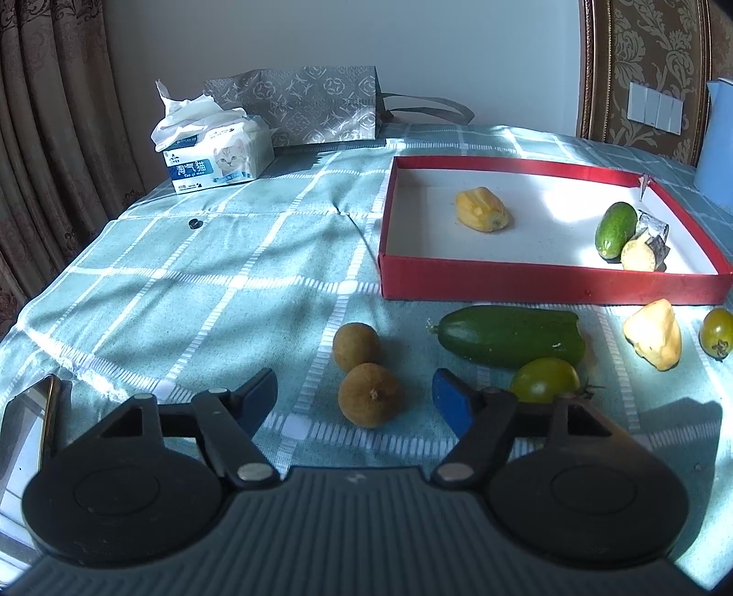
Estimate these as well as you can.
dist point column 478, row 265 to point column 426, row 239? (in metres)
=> 0.082 metres
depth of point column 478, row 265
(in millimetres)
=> 185 millimetres
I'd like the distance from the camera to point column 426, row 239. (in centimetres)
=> 26.1 centimetres
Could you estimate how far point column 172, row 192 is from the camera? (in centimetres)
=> 43.7 centimetres
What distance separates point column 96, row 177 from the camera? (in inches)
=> 27.7 inches
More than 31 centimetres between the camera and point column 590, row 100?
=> Yes
